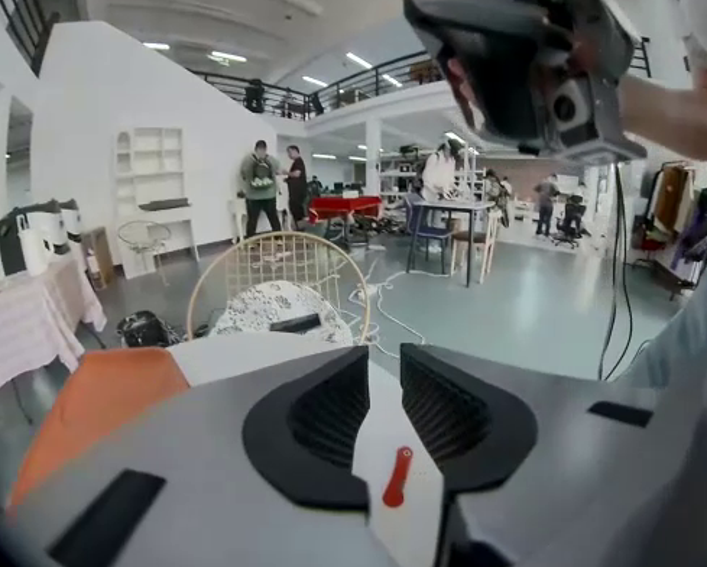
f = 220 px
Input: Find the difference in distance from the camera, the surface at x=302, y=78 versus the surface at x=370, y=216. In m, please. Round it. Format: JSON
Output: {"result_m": 1.7}
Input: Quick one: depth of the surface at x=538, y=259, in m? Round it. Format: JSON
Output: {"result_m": 2.4}
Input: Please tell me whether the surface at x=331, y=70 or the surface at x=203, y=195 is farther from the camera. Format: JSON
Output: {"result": "surface at x=331, y=70"}
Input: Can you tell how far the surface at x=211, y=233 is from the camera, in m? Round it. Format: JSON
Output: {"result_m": 3.0}
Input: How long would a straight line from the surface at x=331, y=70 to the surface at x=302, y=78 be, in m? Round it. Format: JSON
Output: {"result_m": 0.9}
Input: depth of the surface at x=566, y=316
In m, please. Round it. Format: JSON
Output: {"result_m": 1.3}
